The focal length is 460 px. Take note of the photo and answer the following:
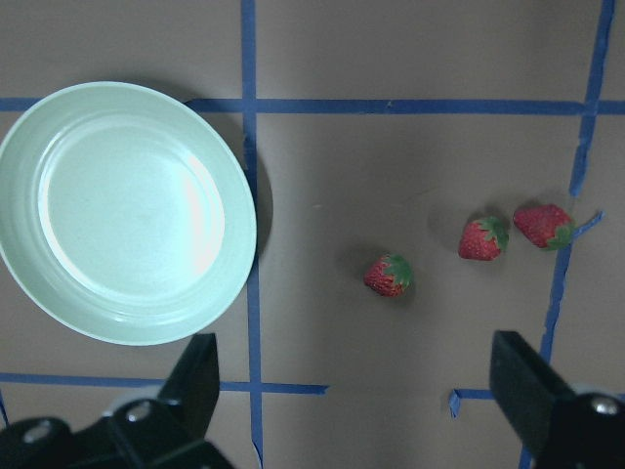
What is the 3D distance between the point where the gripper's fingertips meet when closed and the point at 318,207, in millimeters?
193

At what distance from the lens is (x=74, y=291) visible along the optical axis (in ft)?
1.181

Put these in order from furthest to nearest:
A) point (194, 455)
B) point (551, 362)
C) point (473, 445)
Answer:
1. point (473, 445)
2. point (551, 362)
3. point (194, 455)

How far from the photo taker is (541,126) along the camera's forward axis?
1.045 ft

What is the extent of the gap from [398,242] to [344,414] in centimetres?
16.3

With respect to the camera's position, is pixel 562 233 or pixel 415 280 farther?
pixel 415 280

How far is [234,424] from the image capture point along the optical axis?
40.7 cm

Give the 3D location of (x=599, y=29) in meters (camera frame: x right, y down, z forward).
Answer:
(0.183, -0.134, 0.299)

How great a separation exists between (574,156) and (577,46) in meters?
0.074

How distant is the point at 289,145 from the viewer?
1.085 feet

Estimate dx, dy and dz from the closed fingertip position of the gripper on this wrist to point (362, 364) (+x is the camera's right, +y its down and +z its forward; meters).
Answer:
(0.024, 0.072, 0.223)

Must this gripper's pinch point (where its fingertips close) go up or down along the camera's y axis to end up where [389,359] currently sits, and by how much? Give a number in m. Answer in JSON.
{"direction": "down", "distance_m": 0.066}

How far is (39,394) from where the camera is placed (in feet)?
1.337

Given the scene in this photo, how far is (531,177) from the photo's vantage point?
32.9cm

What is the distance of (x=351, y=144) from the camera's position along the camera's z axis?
32.8 centimetres

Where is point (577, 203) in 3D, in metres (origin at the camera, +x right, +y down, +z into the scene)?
(0.188, -0.021, 0.334)

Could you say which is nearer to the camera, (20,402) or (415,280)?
(415,280)

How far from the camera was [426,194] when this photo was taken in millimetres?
337

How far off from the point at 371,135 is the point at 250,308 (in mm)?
167

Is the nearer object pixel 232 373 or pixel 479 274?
pixel 479 274

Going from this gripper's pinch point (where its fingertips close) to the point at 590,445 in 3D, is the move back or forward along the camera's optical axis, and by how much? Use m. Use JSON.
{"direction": "back", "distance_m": 0.073}

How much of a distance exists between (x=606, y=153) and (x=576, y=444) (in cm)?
29.8

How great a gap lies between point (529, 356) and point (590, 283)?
272 millimetres

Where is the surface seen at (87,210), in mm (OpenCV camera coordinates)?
(-177, -17, 347)

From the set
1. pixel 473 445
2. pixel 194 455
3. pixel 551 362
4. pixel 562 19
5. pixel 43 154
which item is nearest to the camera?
pixel 194 455

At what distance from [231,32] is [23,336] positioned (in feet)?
1.011

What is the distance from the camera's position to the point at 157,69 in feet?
1.050
